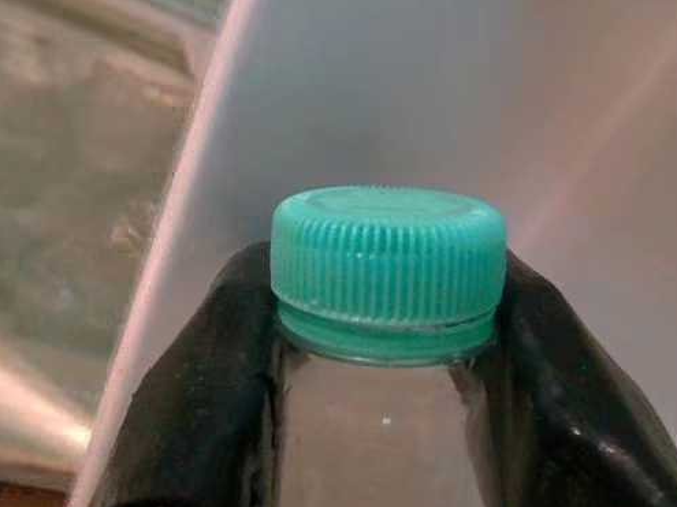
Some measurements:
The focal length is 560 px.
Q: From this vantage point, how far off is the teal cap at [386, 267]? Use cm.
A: 6.4 cm
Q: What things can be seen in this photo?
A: Capped bottle, black gripper fingers, shiny surface
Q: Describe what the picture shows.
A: Two black gripper fingers hold a clear bottle with a ridged teal cap in front of a smooth, shiny greyish surface.
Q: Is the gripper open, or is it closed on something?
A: Closed on something
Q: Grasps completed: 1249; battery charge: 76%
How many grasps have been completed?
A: 1249 grasps have been completed.
